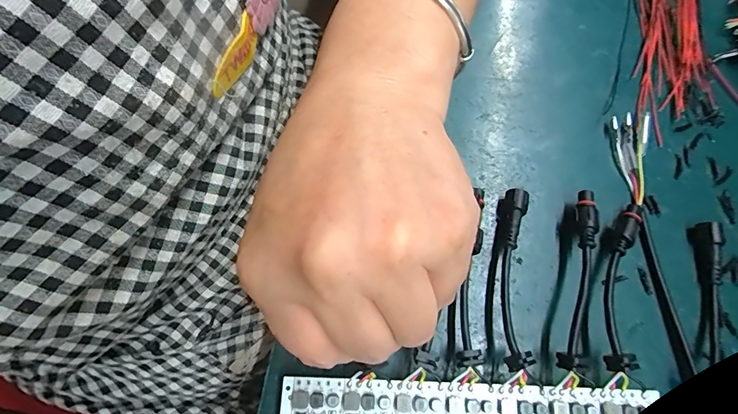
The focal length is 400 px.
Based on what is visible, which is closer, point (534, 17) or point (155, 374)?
point (155, 374)

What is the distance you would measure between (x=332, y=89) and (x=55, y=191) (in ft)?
0.316

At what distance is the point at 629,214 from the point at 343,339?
0.180 meters

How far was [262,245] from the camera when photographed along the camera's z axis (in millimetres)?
119

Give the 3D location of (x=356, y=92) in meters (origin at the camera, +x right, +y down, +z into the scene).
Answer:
(-0.004, -0.041, 0.144)

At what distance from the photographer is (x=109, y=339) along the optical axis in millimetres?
200

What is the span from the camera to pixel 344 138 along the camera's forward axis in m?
0.132

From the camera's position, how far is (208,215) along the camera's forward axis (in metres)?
0.190

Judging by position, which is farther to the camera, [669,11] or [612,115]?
[669,11]

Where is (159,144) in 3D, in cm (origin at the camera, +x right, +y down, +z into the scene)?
(-7.7, -2.3, 14.7)

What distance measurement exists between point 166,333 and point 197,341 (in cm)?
1.9

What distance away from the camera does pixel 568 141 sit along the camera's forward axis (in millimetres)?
249

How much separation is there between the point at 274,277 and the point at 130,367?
18.6 cm

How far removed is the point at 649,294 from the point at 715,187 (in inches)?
3.12

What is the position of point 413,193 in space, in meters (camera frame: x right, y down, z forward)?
(0.013, -0.004, 0.121)

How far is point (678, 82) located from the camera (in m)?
0.252

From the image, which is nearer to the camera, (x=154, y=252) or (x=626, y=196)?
(x=154, y=252)

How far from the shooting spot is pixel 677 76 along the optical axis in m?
0.253

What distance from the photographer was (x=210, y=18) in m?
0.148

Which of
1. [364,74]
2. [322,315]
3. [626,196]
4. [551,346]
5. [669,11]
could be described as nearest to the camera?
[322,315]

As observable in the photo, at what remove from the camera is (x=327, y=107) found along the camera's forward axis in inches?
5.66

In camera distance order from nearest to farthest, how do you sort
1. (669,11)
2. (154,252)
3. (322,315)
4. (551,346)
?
(322,315)
(154,252)
(551,346)
(669,11)

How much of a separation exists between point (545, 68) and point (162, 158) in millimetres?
235
